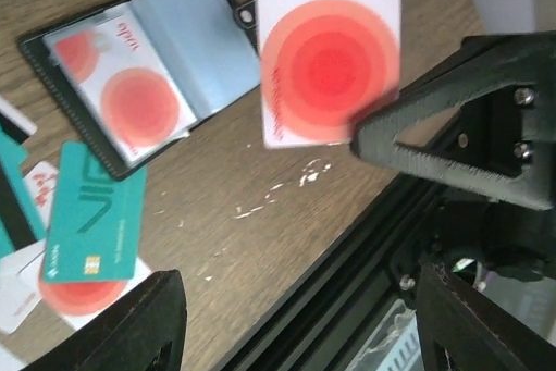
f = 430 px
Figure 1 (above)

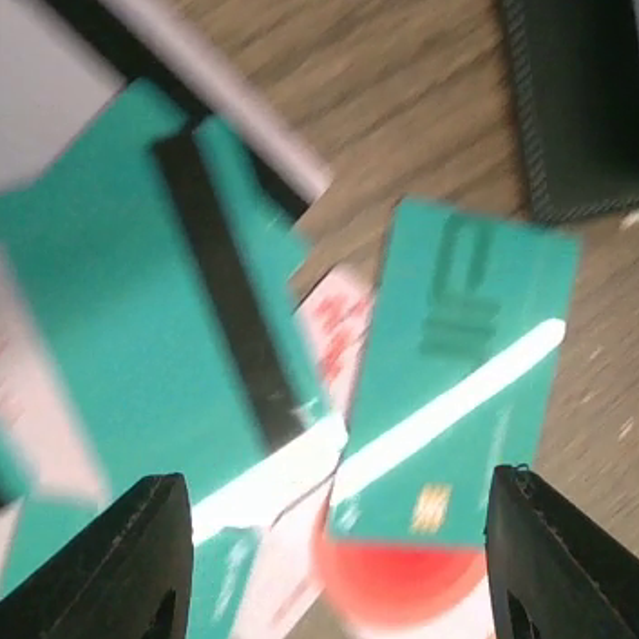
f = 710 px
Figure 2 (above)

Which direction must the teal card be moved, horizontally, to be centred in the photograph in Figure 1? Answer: right
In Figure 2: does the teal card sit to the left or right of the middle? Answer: right
